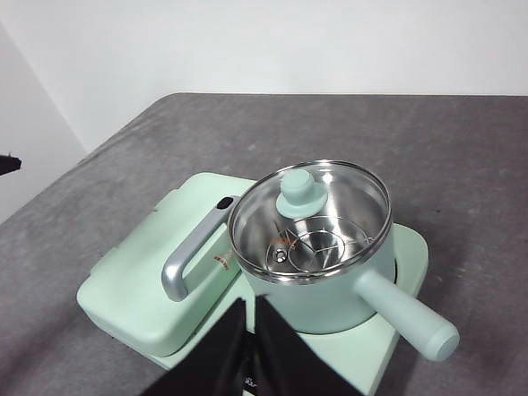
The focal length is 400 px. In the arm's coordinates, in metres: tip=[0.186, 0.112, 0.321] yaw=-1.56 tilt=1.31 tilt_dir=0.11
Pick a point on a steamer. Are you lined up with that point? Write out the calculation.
Steamer: at (313, 236)
Spot straight below the gripper: below the image
Error right in the image ≈ 0.008 m
Error up in the image ≈ 0.216 m
Image right, in the arm's axes = (cos(yaw), sin(yaw)) = (cos(-1.56), sin(-1.56)) = (0.011, -1.000)
Image up, in the arm's axes = (-sin(yaw), cos(yaw)) = (1.000, 0.011)
Move = error right · image right + error up · image up = 0.008 · (0.011, -1.000) + 0.216 · (1.000, 0.011) = (0.216, -0.006) m
Goal = tip + move = (0.186, 0.112) + (0.216, -0.006) = (0.402, 0.106) m
Distance to move = √(0.216² + (-0.006)²) = 0.216 m
Lined up (within 0.02 m)? 0.216 ≥ 0.02, so no
